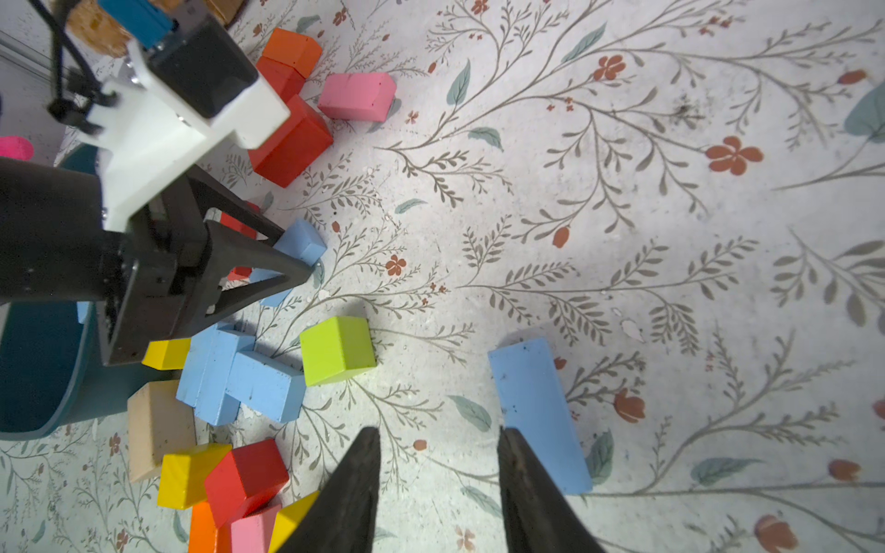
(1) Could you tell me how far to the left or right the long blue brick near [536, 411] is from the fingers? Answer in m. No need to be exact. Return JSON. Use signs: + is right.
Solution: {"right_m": 0.04}
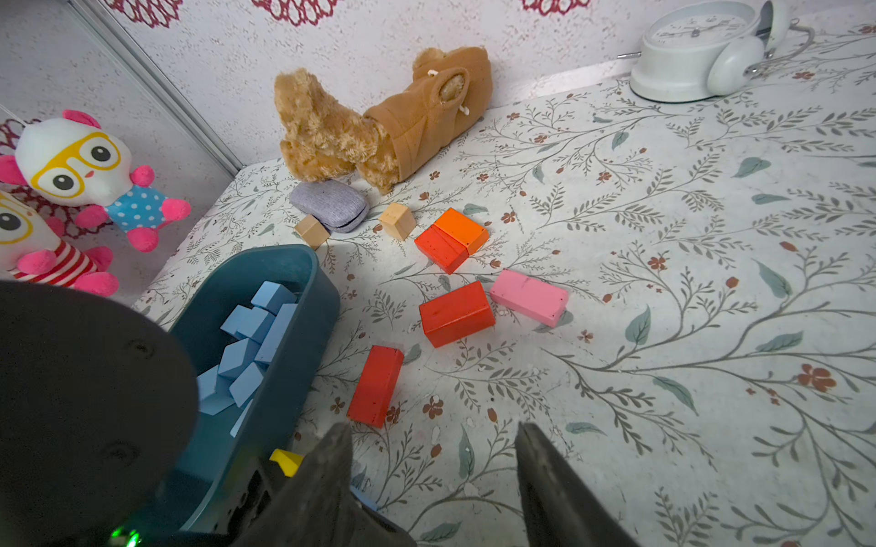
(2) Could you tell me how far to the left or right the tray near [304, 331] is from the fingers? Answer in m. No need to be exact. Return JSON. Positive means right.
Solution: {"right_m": -0.12}
